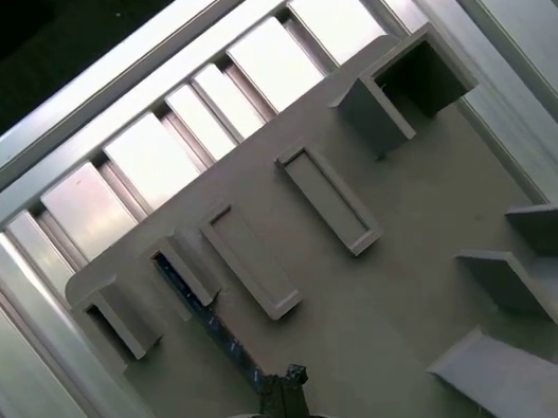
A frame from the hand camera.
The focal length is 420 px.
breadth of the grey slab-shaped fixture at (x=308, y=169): 18 millimeters
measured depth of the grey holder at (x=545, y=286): 182 millimeters
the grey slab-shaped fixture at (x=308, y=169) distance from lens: 196 millimeters
